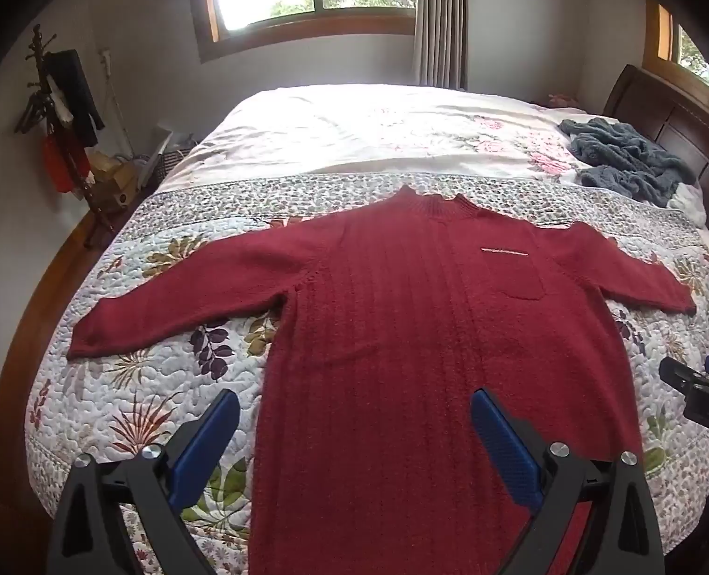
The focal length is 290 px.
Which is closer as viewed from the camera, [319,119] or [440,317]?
[440,317]

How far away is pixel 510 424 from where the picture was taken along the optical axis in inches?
2.90

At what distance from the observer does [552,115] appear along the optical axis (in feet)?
2.98

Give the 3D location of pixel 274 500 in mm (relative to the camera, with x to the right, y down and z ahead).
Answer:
(-71, 185, 192)

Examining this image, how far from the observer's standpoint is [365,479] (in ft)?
0.69

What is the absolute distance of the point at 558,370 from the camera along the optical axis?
0.27m

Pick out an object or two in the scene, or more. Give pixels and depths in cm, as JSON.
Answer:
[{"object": "quilt", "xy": [135, 401], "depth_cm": 25.0}, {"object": "red sweater", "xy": [425, 364], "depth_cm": 28.5}]

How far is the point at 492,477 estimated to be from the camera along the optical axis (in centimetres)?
19.8

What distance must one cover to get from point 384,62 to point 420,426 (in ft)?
6.41

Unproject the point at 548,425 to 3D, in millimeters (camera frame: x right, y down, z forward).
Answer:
(211, 145, 229)

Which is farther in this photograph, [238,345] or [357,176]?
[357,176]

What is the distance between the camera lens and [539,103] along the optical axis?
131.9cm

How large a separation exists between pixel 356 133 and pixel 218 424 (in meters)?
0.83

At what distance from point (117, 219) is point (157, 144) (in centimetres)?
71.8

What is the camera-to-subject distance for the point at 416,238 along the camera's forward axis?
42.4cm

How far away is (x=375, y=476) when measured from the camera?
0.21 meters

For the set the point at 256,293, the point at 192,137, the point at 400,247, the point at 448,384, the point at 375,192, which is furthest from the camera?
the point at 192,137

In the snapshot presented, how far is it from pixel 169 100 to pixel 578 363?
2.62 metres
